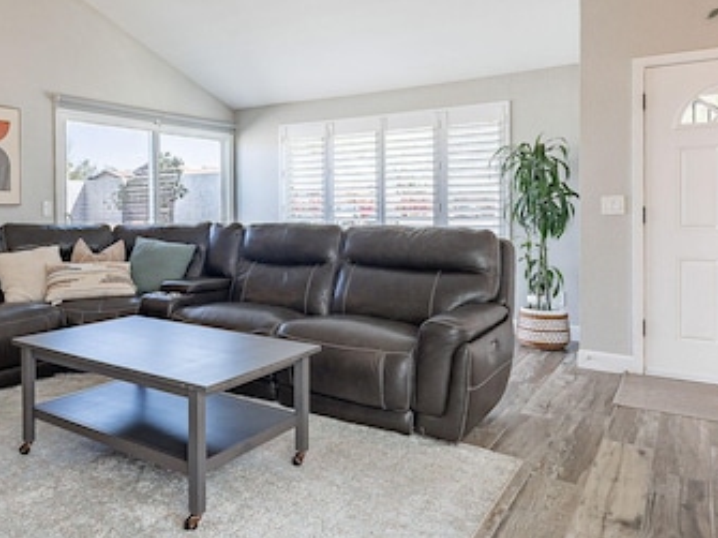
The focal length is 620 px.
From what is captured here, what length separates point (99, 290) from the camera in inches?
160

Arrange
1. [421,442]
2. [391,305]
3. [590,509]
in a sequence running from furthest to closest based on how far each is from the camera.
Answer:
[391,305] → [421,442] → [590,509]

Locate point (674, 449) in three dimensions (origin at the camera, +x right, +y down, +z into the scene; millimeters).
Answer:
(1381, 799, 3254)

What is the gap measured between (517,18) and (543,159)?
113 cm

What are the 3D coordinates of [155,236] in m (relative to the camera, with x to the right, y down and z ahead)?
(-1.66, -0.26, 4.80)

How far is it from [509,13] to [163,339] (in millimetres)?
3530

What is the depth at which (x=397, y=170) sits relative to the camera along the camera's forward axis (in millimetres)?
6132

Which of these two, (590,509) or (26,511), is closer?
(26,511)

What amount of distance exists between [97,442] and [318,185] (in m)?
4.40

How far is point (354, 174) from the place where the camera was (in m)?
6.35

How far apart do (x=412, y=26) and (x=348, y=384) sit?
309cm

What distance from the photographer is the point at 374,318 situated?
12.2ft

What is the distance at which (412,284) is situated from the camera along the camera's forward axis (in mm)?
3754

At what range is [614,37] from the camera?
437 cm

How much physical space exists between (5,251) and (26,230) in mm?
245

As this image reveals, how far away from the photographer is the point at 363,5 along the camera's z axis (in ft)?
15.2

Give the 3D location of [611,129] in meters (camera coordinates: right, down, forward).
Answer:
(1.62, -0.95, 4.46)

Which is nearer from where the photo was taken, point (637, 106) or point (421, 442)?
point (421, 442)

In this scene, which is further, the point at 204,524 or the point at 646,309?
the point at 646,309

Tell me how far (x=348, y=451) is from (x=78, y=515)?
1.20m

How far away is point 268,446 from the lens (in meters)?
2.85

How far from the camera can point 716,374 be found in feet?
14.5

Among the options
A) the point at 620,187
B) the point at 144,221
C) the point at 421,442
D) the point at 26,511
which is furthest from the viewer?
the point at 144,221
